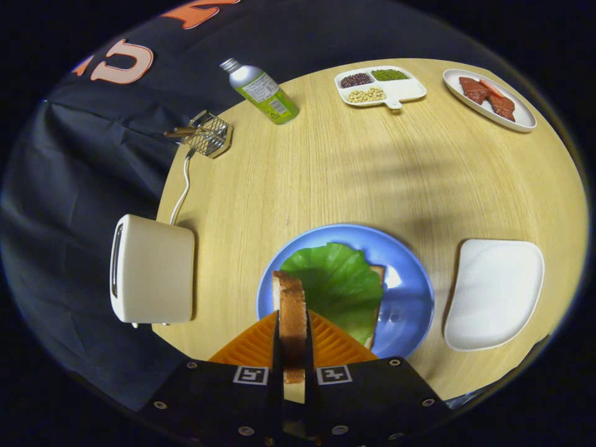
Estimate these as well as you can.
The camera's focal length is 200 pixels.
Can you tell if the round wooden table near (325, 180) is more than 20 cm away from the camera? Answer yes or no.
yes
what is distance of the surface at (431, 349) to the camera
It's 14.9 cm away.
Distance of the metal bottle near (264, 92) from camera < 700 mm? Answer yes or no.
yes
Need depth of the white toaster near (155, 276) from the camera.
That's 28.8 cm.
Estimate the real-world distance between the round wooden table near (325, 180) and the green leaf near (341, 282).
Roughly 16.6 cm in a straight line.
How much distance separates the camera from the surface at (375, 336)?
About 18.7 cm from the camera.
